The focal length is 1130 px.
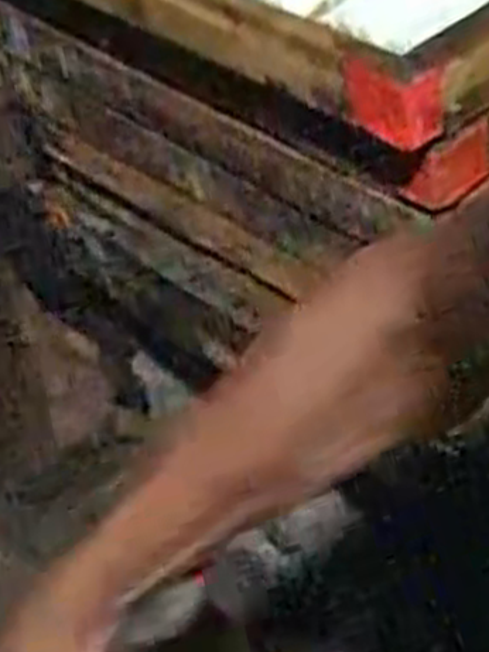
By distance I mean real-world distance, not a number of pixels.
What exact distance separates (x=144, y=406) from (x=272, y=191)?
354 millimetres

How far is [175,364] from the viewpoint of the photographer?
111.4 centimetres

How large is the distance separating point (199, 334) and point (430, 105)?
1.486 ft

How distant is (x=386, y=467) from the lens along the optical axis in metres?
0.945

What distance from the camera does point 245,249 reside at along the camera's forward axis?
0.960m

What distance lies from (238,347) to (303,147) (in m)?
0.325

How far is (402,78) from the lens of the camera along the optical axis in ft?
2.233

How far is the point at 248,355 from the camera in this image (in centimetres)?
107.9

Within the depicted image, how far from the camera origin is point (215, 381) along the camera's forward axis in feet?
3.725

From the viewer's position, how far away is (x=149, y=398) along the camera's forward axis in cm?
115.9

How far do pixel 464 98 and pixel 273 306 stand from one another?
35.7cm

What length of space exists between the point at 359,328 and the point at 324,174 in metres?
0.183

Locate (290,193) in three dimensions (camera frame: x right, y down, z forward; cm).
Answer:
(3.5, -10.1, 85.9)

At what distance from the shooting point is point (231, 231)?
946 mm

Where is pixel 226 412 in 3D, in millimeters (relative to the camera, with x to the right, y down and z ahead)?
(-16, 86, 1161)

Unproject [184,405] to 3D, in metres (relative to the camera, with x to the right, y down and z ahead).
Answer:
(-0.059, 0.080, 1.170)

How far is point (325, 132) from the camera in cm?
78.0
